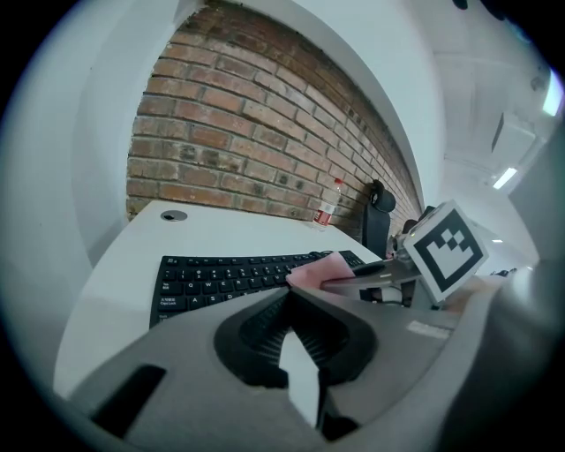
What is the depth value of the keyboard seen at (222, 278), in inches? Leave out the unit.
6.1
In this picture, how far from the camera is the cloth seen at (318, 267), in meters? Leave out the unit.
0.191
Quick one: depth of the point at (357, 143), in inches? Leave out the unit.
22.5
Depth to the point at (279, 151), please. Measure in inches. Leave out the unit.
16.8
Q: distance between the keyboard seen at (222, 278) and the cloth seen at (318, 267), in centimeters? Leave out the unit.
13.5
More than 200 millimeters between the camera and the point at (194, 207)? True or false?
true
